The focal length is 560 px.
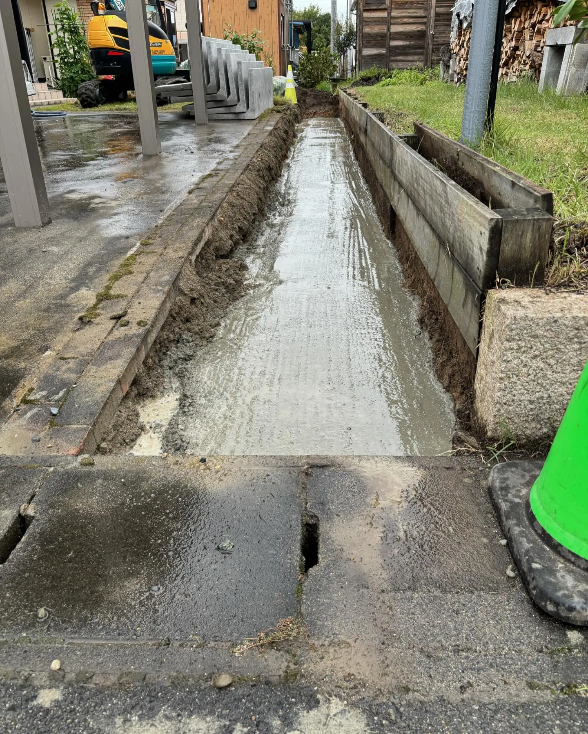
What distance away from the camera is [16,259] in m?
4.14

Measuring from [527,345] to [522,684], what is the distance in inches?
45.7

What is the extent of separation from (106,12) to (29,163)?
13166 millimetres

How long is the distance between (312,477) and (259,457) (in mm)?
247

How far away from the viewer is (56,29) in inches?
696

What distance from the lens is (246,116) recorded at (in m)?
11.8

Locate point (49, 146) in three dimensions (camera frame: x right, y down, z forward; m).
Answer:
(-3.93, -3.55, 9.05)

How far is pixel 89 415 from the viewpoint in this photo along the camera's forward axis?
92.7 inches

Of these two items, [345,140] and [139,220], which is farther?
[345,140]

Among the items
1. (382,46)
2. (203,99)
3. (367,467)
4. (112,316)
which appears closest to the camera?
(367,467)

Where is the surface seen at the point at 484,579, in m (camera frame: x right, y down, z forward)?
(0.54, 0.61, 1.61)

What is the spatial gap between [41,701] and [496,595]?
1184mm

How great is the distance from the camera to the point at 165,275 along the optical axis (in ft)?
12.4

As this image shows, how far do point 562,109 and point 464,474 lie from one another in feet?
20.4

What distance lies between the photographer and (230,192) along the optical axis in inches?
233

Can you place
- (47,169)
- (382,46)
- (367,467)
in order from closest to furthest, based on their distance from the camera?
(367,467), (47,169), (382,46)

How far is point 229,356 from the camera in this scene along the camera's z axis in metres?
3.89

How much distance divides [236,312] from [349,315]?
2.99ft

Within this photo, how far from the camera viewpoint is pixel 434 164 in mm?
4902

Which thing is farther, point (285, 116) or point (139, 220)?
point (285, 116)

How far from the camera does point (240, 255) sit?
222 inches

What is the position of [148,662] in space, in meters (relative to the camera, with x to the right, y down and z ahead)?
(-0.36, 0.73, 1.39)

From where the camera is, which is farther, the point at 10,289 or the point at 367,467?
the point at 10,289
